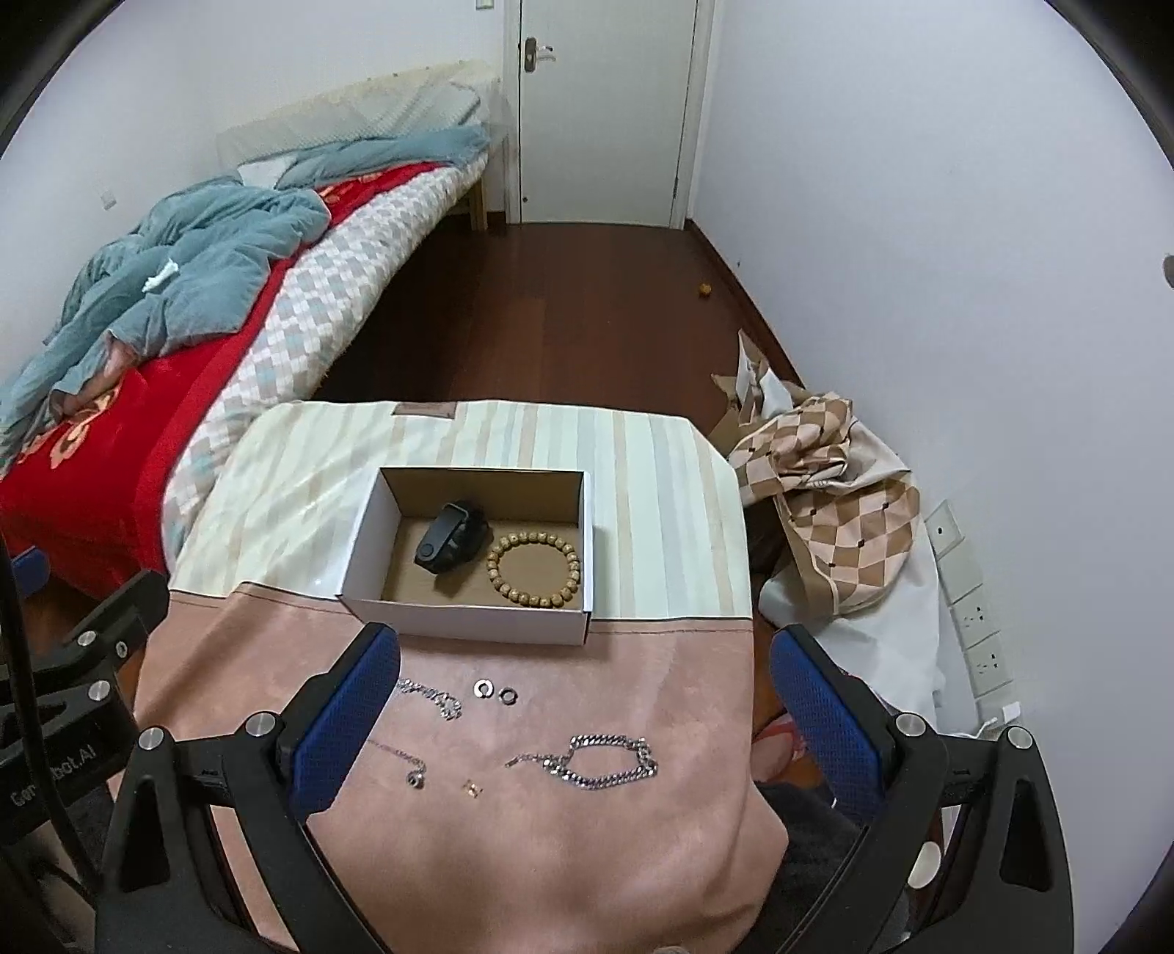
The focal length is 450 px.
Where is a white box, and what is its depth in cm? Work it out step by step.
Location: (385, 588)
Edges: (464, 639), (469, 468)
Apparent span = √((469 - 464)² + (639 - 468)²) = 171 px
Actual span ≈ 13.4 cm
Depth = focal length · actual span / apparent span = 450 · 13.4 / 171 = 35.3 cm
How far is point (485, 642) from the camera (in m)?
0.34
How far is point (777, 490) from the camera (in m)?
0.67
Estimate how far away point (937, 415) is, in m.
0.64
